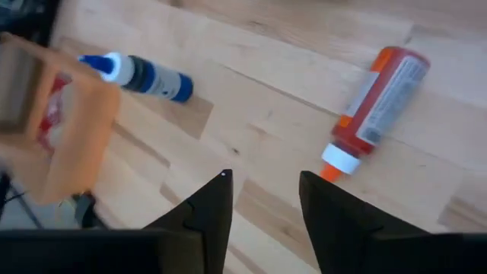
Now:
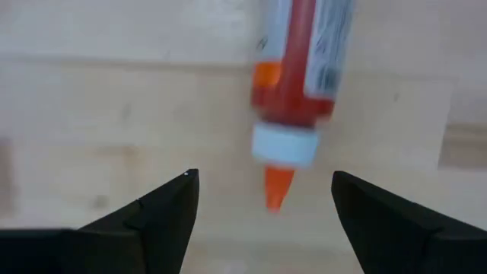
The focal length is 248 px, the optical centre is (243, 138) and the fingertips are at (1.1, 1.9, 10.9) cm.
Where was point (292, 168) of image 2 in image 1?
[340, 172]
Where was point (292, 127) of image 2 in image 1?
[345, 150]
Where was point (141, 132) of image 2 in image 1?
[272, 127]
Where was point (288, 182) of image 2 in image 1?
[335, 178]
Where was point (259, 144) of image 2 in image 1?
[326, 153]
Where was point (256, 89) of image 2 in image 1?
[336, 126]
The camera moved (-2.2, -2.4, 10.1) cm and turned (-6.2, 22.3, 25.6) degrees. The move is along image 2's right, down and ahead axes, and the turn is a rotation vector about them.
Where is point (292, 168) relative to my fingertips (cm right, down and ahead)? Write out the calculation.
Same point in image 1: (340, 172)
Lens distortion: small
With the camera's turn undone = (340, 172) rotated by (6.2, -22.3, -25.6) degrees = (241, 123)
Shift in x = 241 − 292 = -51 px
Pixels from centre = 241 − 243 = -2 px
Depth = (focal length × move right − pixels from centre × move ahead) / shift = (248 × (-2.2) − (-2) × 10.1) / (-51) = (-545.6 − (-20.2)) / (-51) = -525.4 / (-51) = 10.3 cm
Right of the camera = (x − centre x) × depth / focal length = (292 − 243) × 10.3 / 248 = 2.0 cm
Down from the camera = (y − centre y) × depth / focal length = (168 − 138) × 10.3 / 248 = 1.2 cm
From the fingertips = (right, down, depth) − fingertips = (2.0, 1.2, 10.3) − (1.1, 1.9, 10.9) = (0.9, -0.7, -0.6) cm
Between the fingers? yes
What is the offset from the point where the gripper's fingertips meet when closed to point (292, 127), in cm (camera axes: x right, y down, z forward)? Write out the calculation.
Same point in image 1: (345, 150)
Lens distortion: small
With the camera's turn undone = (345, 150) rotated by (6.2, -22.3, -25.6) degrees = (236, 102)
Shift in x = 236 − 292 = -56 px
Pixels from centre = 236 − 243 = -7 px
Depth = (focal length × move right − pixels from centre × move ahead) / shift = (248 × (-2.2) − (-7) × 10.1) / (-56) = (-545.6 − (-70.7)) / (-56) = -474.9 / (-56) = 8.5 cm
Right of the camera = (x − centre x) × depth / focal length = (292 − 243) × 8.5 / 248 = 1.7 cm
Down from the camera = (y − centre y) × depth / focal length = (127 − 138) × 8.5 / 248 = -0.4 cm
From the fingertips = (right, down, depth) − fingertips = (1.7, -0.4, 8.5) − (1.1, 1.9, 10.9) = (0.6, -2.3, -2.4) cm
Between the fingers? no
